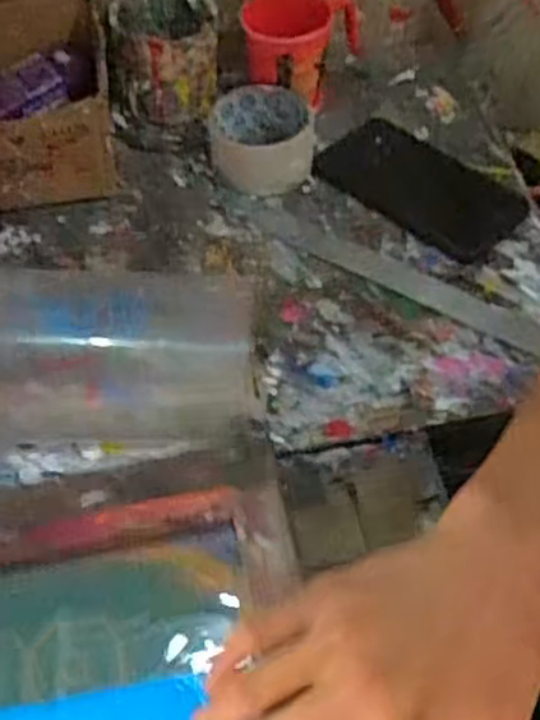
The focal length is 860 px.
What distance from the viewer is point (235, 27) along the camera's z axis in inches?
30.04

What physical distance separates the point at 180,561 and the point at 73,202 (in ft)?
1.09

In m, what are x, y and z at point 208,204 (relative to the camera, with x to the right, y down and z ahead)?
(-0.048, -0.121, 0.679)

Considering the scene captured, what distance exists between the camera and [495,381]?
0.58m

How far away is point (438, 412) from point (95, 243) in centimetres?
29.0

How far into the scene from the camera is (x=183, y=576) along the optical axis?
0.47 m

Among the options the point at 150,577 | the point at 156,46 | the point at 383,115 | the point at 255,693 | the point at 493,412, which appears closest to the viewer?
the point at 255,693

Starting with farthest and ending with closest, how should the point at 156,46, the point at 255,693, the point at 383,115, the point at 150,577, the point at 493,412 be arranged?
the point at 383,115 → the point at 156,46 → the point at 493,412 → the point at 150,577 → the point at 255,693

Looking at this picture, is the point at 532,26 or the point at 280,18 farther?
the point at 532,26

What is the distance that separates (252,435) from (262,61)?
305mm

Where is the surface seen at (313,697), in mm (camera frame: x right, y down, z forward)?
(17, 131, 332)

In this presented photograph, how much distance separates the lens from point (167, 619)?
450mm

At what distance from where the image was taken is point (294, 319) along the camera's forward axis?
61.3cm

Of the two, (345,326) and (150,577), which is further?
(345,326)

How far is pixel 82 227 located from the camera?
67.0 cm

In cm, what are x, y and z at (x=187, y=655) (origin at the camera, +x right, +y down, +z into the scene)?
(-4.3, 15.3, 44.0)

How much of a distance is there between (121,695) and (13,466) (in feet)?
0.58

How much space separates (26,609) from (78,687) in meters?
0.05

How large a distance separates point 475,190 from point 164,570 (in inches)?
15.08

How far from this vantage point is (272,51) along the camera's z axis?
0.68m

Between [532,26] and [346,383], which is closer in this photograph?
[346,383]

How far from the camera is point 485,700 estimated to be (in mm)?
335

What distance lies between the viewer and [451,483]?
54.7 cm
